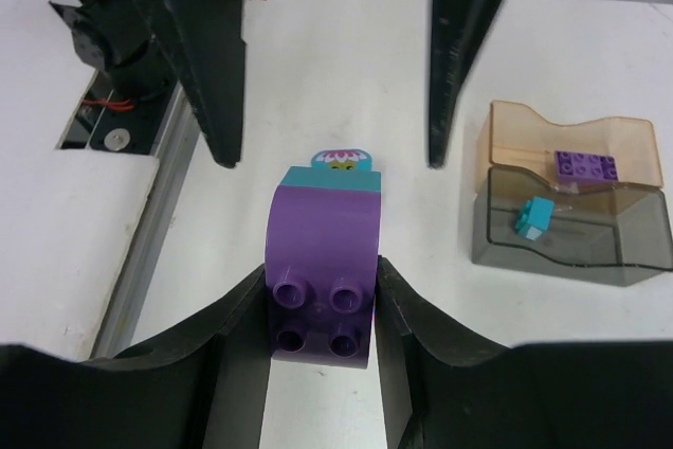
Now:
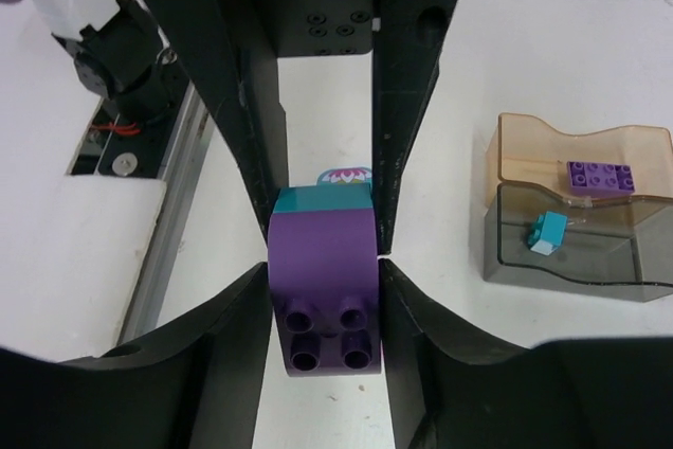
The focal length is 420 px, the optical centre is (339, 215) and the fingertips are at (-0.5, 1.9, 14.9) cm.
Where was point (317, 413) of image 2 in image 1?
[305, 387]
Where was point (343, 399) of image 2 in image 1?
[331, 375]
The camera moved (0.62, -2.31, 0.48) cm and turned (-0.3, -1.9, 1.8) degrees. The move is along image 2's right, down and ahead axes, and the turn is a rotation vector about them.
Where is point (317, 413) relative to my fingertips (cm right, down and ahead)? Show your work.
Same point in image 1: (305, 387)
Lens distortion: small
Corrected for the turn = (305, 387) rotated by (0.3, 1.9, -1.8) degrees = (324, 385)
Disparity in y = 385 - 413 = -28 px
Pixels from centre = 385 - 215 = 170 px
Depth = (focal length * move down - pixels from centre * move ahead) / disparity = (420 * (-2.31) - 170 * 0.48) / (-28) = (-970.2 - 81.6) / (-28) = -1051.8 / (-28) = 37.6 cm
Right of the camera = (x - centre x) * depth / focal length = (317 - 339) * 37.6 / 420 = -2.0 cm
Down from the camera = (y - centre y) * depth / focal length = (413 - 215) * 37.6 / 420 = 17.7 cm
From the fingertips = (right, down, depth) - fingertips = (-2.0, 17.7, 37.6) - (-0.5, 1.9, 14.9) = (-1.5, 15.8, 22.7) cm
Would the fingertips close on that exact spot? no
